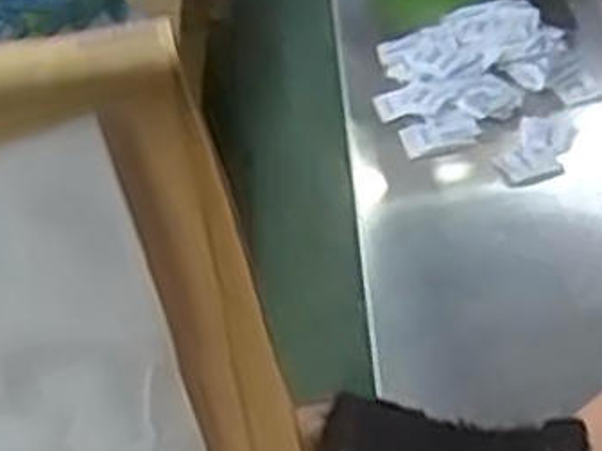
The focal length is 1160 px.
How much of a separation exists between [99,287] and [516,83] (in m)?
0.591

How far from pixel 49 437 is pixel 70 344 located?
36 mm

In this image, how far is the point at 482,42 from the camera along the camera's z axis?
3.032ft

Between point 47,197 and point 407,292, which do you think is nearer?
point 47,197

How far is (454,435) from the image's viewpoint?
39.5cm

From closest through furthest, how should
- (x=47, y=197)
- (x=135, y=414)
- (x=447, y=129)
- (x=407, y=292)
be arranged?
(x=47, y=197), (x=135, y=414), (x=407, y=292), (x=447, y=129)

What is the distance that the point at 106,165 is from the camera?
0.338 m

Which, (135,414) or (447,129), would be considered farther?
(447,129)

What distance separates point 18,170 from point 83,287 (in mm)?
42

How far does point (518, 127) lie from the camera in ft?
2.764

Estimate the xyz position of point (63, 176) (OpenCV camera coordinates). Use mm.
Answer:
(-67, -14, 333)

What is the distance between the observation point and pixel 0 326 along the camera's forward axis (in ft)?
1.128

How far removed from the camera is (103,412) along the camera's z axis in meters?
0.371

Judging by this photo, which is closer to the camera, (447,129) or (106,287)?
(106,287)

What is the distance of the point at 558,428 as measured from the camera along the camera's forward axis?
393 millimetres

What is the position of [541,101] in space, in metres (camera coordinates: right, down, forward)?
(0.182, -0.094, 0.867)

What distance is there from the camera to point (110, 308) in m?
0.355

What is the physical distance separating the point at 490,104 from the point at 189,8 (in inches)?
9.38

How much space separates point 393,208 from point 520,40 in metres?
0.232

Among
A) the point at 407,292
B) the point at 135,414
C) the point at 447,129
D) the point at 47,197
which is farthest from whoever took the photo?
the point at 447,129

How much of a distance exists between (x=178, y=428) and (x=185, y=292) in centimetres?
4.4

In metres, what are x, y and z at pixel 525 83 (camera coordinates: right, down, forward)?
(0.173, -0.109, 0.880)

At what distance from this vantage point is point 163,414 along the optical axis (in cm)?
37.8
